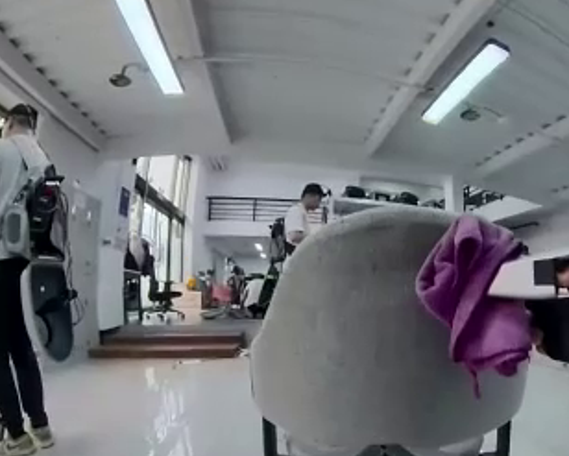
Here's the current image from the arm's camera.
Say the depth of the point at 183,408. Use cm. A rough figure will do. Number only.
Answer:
170
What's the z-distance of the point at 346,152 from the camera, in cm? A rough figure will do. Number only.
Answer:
432
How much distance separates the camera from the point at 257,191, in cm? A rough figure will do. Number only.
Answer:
673
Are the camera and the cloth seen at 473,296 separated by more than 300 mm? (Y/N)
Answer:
N
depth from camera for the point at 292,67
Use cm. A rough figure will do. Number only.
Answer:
294
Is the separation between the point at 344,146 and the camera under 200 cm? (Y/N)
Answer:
N
